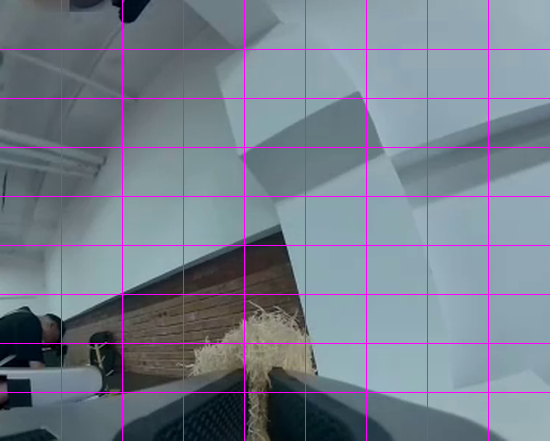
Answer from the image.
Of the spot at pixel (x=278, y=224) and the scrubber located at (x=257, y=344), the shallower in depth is the scrubber located at (x=257, y=344).
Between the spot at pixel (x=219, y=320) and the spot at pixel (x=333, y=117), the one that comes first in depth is the spot at pixel (x=333, y=117).
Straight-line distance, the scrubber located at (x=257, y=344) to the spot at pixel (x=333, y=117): 652 mm.
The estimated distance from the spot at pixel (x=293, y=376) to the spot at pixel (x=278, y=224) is 766 mm.
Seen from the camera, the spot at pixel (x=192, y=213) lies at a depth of 1084 mm.
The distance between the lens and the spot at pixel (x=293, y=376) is 85 mm.
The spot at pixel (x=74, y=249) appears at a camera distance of 2023 mm.
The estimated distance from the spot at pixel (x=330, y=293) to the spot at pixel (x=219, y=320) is 688 mm.
